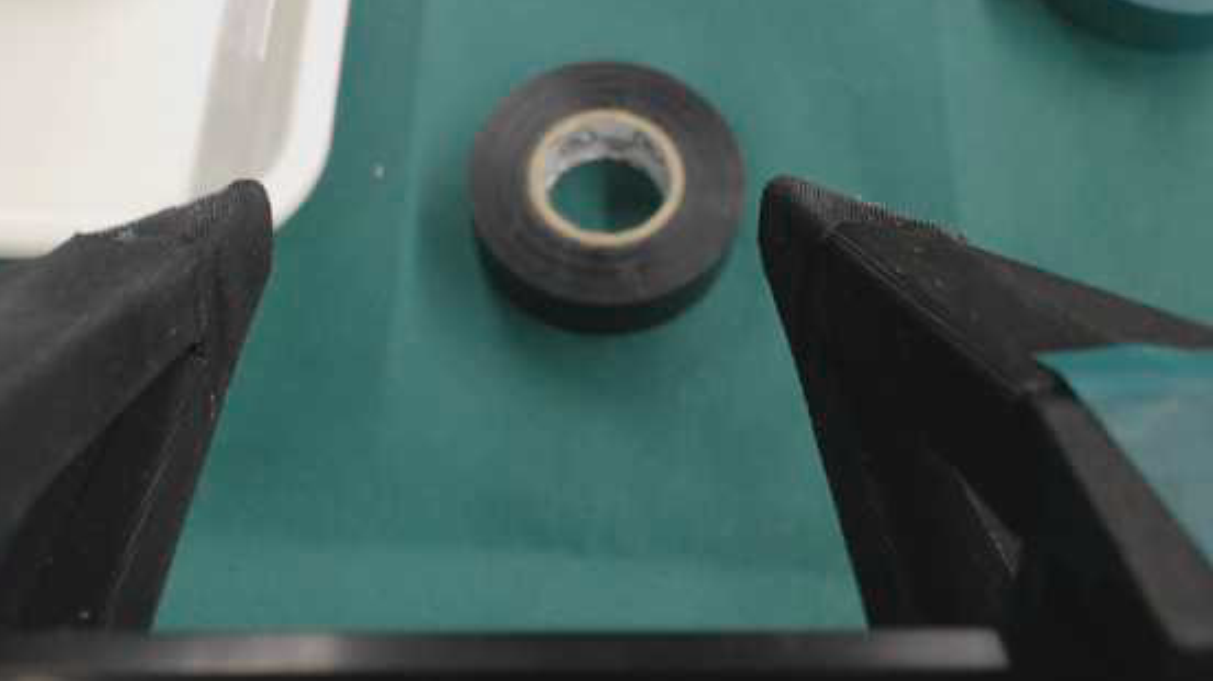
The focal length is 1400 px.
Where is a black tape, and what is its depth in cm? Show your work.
Location: (585, 282)
Edge pixels: (471, 197), (741, 197)
Span in the image = 741 - 471 = 270 px
Real span ~ 6.4 cm
Distance = focal length * real span / span in the image = 1400 * 6.4 / 270 = 33.2 cm
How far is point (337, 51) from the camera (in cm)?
33.1
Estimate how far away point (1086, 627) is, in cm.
9.0
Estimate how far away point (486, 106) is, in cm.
36.7
